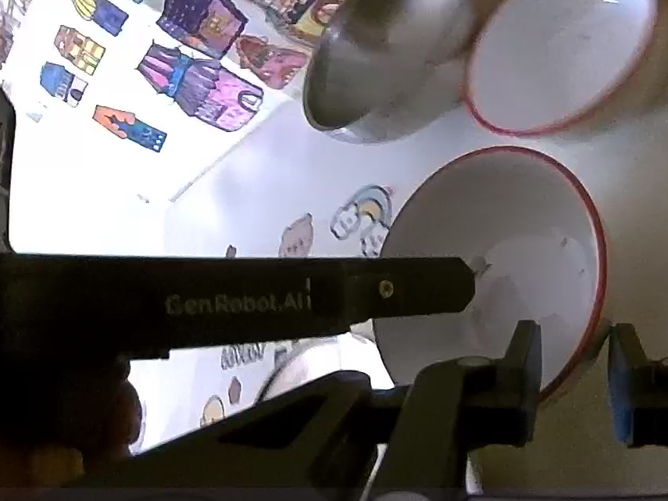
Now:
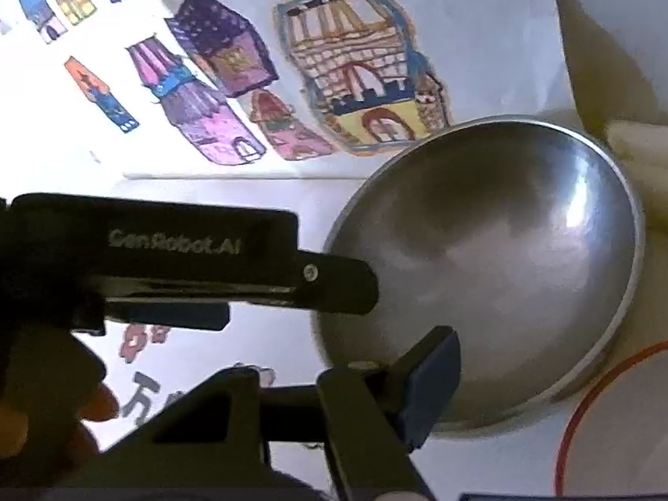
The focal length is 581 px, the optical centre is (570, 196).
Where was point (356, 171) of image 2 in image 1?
hidden
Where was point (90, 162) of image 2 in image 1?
[140, 206]
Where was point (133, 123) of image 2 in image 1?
[162, 137]
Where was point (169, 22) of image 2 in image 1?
[160, 22]
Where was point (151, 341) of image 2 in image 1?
hidden
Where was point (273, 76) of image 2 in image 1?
[243, 21]
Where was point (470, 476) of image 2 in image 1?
hidden
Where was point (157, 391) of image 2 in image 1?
hidden
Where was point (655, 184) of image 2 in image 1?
out of view
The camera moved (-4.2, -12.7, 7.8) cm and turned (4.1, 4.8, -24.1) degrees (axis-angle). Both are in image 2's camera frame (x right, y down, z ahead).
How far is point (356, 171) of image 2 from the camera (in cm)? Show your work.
Same point in image 1: hidden, so can't triangulate
Depth by eye: about 30.5 cm
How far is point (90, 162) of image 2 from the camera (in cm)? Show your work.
Same point in image 1: (140, 206)
Lens distortion: too large to triangulate
Depth by eye: about 39.8 cm
